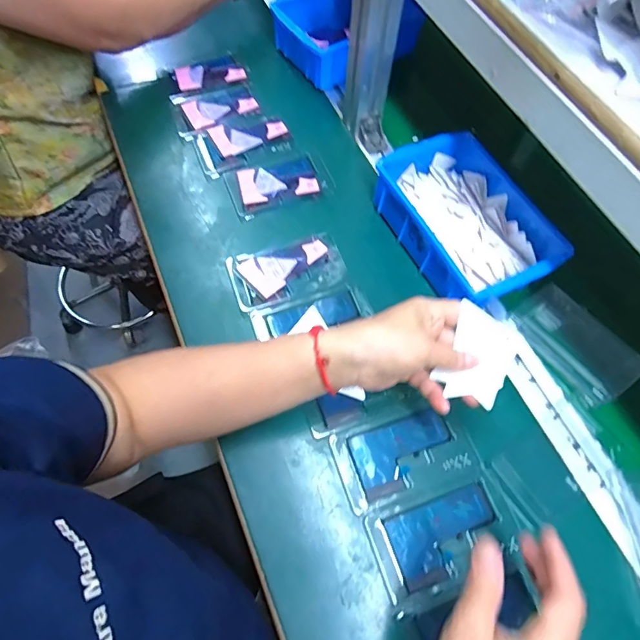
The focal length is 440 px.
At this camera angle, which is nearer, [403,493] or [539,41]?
[539,41]

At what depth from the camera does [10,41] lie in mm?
569

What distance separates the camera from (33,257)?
753 millimetres

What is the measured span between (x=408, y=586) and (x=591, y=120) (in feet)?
1.299

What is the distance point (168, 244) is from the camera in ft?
1.730

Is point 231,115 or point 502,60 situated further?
point 231,115

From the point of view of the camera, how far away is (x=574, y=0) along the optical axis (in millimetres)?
315

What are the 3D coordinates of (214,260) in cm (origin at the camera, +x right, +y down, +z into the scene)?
(-12.2, -6.9, 51.1)

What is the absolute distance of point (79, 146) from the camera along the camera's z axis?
2.216ft

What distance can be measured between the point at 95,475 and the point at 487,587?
0.296 m

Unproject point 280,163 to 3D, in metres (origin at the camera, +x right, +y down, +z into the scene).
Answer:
(-0.051, -0.201, 0.570)

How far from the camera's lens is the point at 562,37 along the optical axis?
325 mm

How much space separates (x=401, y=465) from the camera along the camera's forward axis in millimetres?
415

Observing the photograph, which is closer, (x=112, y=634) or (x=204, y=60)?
(x=112, y=634)

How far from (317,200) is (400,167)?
108mm

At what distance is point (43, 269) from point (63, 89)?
2.118 ft

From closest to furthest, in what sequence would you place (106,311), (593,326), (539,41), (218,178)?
(539,41), (593,326), (218,178), (106,311)

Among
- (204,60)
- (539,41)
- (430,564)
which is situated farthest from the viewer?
(204,60)

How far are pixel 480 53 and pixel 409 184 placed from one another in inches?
5.95

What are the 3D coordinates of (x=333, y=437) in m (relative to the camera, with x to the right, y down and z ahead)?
(0.013, 0.113, 0.426)

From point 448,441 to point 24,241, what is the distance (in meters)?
0.721

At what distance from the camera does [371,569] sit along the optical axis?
1.250 feet

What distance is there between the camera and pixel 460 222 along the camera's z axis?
0.509 m
